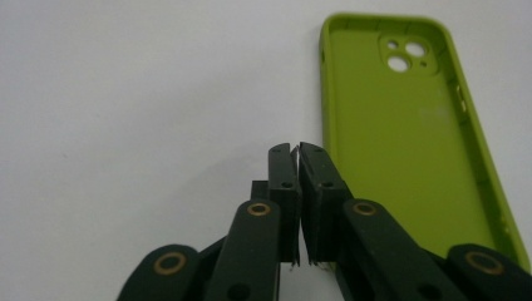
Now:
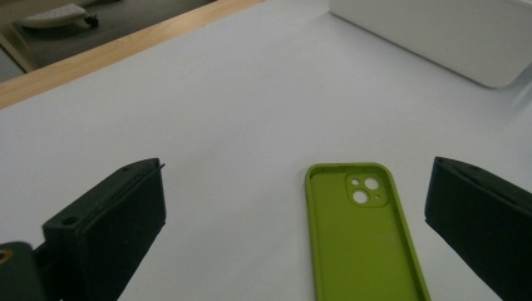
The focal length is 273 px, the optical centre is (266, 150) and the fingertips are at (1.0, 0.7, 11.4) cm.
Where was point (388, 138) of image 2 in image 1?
out of view
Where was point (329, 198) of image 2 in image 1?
[353, 61]
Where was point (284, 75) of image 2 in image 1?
out of view
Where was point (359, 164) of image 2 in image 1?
[401, 18]
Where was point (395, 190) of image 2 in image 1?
[455, 52]
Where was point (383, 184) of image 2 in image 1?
[431, 51]
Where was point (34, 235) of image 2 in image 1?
out of view
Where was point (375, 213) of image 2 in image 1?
[419, 83]
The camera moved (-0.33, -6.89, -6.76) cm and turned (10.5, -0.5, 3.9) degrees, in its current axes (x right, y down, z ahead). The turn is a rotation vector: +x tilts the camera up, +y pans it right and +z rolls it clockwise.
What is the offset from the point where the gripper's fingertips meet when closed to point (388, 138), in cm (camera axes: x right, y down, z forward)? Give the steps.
In image 1: out of view, so can't triangulate
Estimated depth ≈ 27.5 cm
Right of the camera = (x - centre x) · depth / focal length = (388 - 266) · 27.5 / 273 = 12.3 cm
Down from the camera = (y - centre y) · depth / focal length = (138 - 150) · 27.5 / 273 = -1.2 cm
From the fingertips = (right, down, depth) - fingertips = (12.3, -1.2, 27.5) - (1.0, 0.7, 11.4) = (11.3, -1.9, 16.1) cm
Would the fingertips close on that exact spot? no
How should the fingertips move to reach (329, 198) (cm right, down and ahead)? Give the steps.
In image 1: (353, 61)
Lens distortion: small
Corrected for the turn = (353, 61) rotated by (-10.5, 0.5, -3.9) degrees = (347, 108)
Disparity in y = 108 - 198 = -90 px
Pixels from centre = 108 - 150 = -42 px
Depth = (focal length · move down - pixels from centre · move ahead) / disparity = (273 · (-6.89) - (-42) · (-6.76)) / (-90) = (-1880.97 - 283.92) / (-90) = -2164.89 / (-90) = 24.1 cm
Right of the camera = (x - centre x) · depth / focal length = (329 - 266) · 24.1 / 273 = 5.6 cm
Down from the camera = (y - centre y) · depth / focal length = (198 - 150) · 24.1 / 273 = 4.2 cm
From the fingertips = (right, down, depth) - fingertips = (5.6, 4.2, 24.1) - (1.0, 0.7, 11.4) = (4.6, 3.5, 12.7) cm
Would the fingertips close on that exact spot? no
